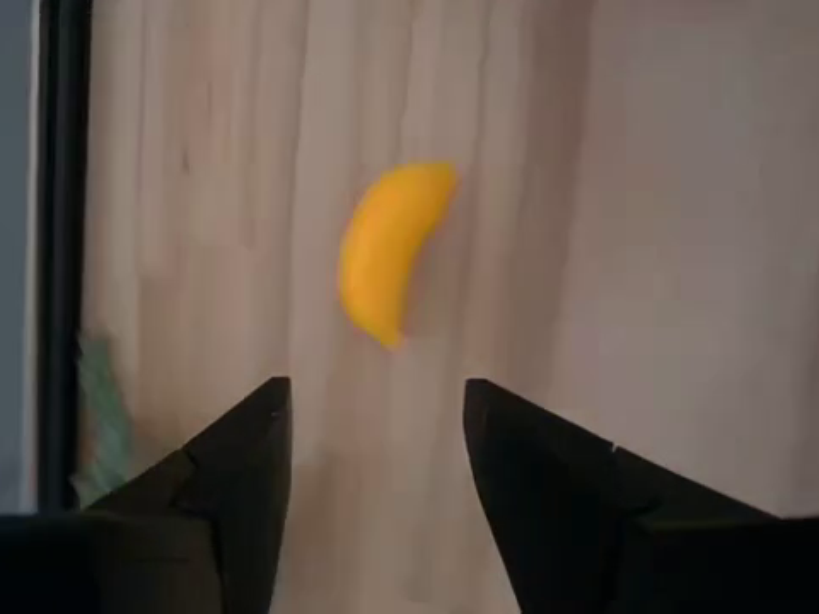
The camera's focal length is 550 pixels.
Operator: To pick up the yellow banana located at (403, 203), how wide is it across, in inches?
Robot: 1.4 inches.
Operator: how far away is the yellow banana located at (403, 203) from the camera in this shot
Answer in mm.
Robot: 260 millimetres.
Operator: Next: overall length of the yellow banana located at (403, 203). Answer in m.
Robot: 0.084 metres.
